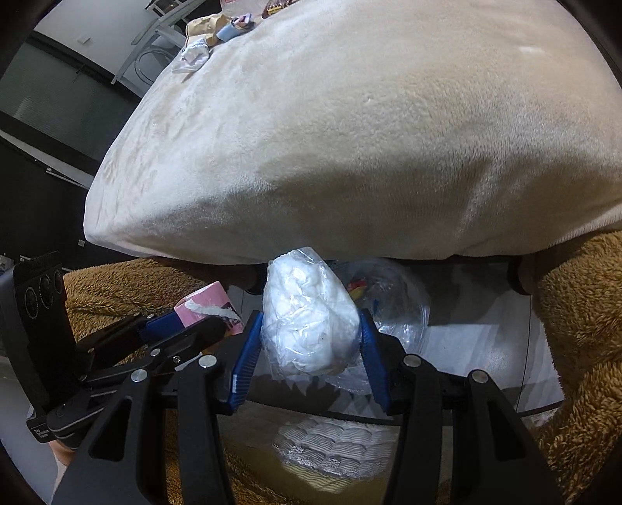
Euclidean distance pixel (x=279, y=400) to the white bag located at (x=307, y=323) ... 60.8 centimeters
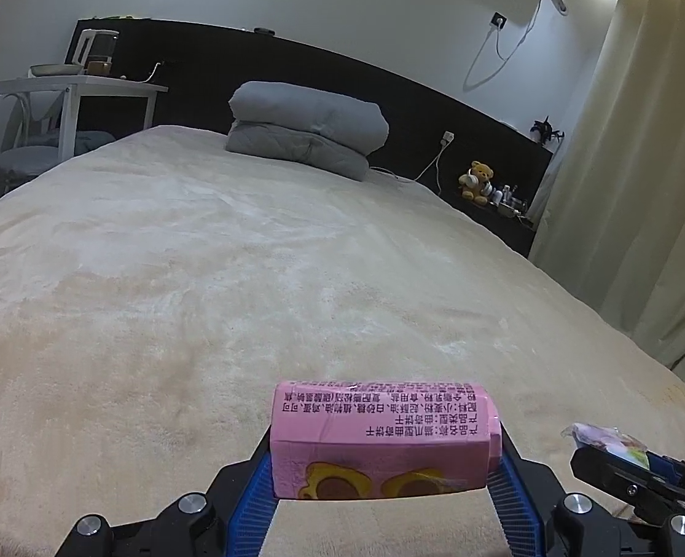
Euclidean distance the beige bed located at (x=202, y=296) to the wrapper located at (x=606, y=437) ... 36.4 centimeters
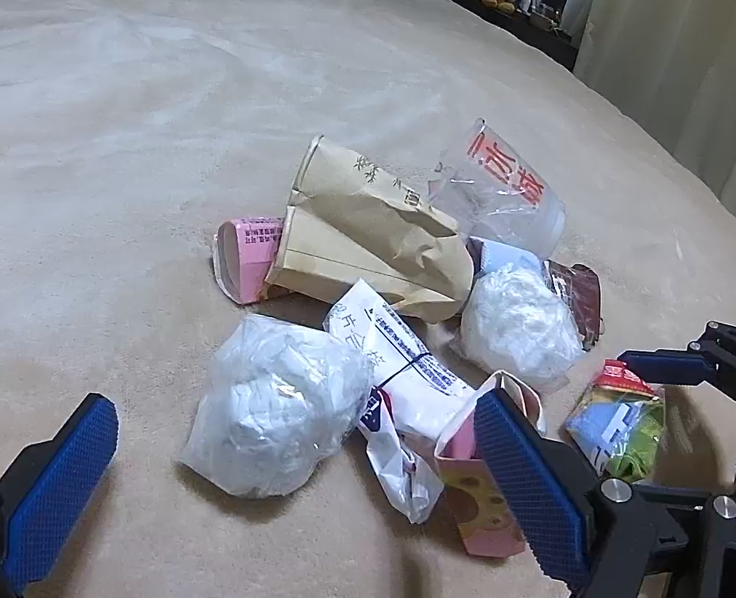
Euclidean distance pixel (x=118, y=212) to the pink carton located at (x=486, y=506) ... 20.8 centimeters
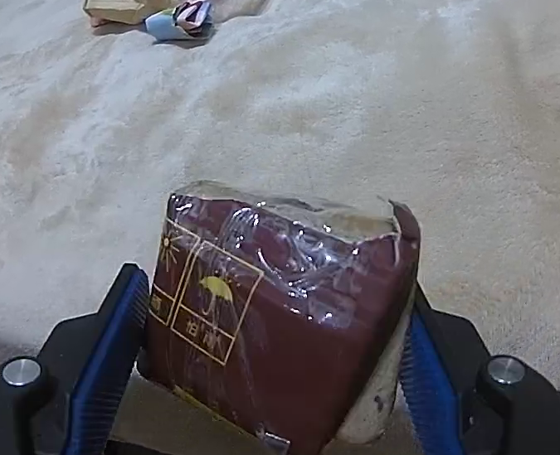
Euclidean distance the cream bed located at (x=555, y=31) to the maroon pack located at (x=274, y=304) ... 25.9 centimeters
